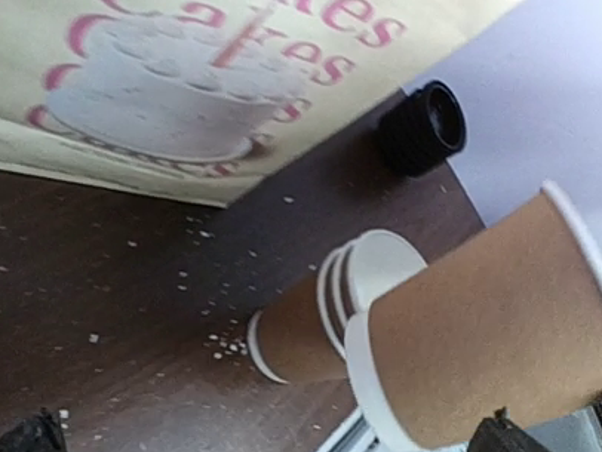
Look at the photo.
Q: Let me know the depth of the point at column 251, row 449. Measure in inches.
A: About 12.4 in
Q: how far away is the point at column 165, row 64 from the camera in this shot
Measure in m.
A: About 0.209 m
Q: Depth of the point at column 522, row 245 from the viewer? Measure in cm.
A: About 14.5 cm
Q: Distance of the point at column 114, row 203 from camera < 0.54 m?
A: Yes
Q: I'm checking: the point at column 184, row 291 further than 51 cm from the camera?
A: No
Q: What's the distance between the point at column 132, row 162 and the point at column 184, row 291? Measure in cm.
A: About 9.9 cm
